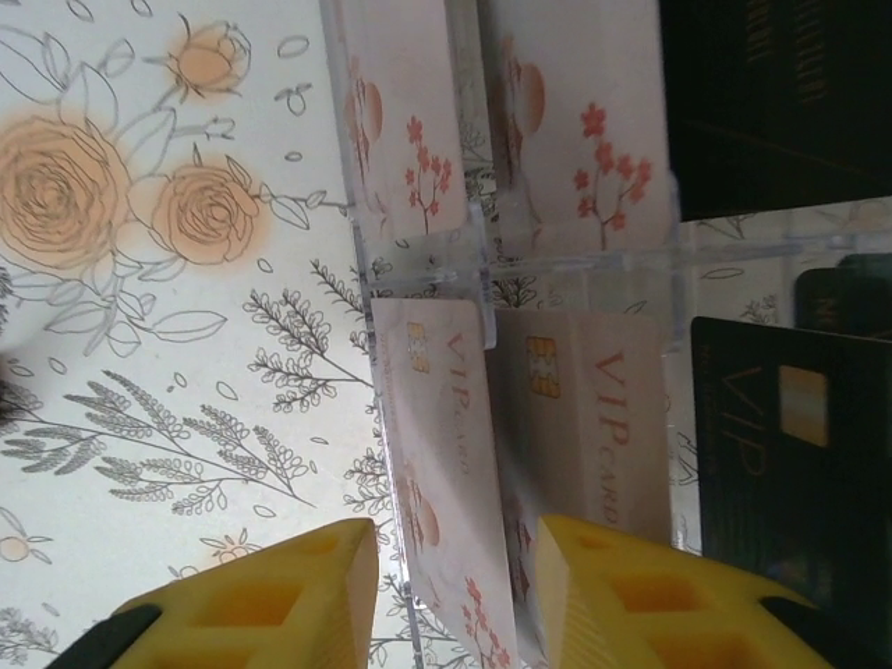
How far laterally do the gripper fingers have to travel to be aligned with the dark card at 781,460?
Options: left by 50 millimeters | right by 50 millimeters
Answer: right by 50 millimeters
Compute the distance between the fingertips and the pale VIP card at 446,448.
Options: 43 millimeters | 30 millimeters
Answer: 30 millimeters
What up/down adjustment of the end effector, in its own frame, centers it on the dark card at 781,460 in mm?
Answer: up by 19 millimeters
